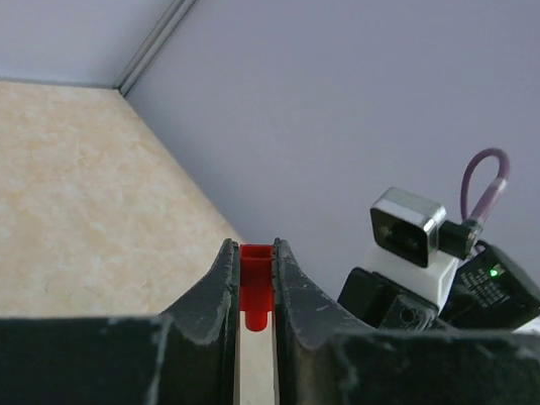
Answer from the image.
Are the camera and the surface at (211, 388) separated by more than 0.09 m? no
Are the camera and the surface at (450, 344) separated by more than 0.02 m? yes
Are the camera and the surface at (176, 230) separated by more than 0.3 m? yes
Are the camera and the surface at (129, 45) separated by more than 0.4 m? yes
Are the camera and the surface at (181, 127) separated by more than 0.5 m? yes
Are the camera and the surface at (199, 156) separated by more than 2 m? no
